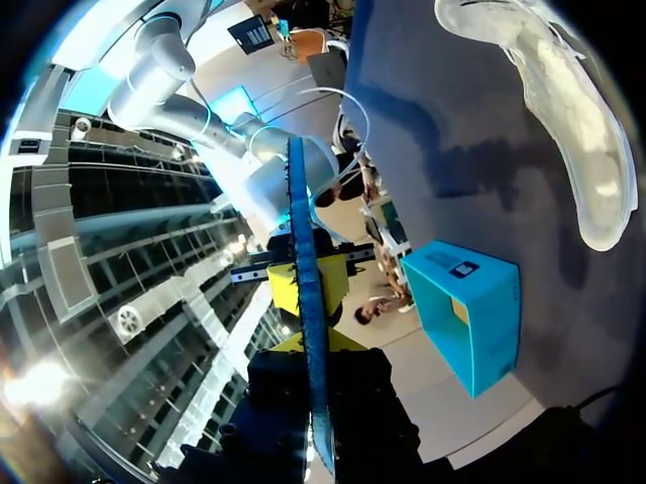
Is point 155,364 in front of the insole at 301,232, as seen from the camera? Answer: No.
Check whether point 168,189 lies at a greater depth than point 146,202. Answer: Yes.
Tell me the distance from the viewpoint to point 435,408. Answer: ~1.16 meters.
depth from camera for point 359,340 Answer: ~2.30 meters.
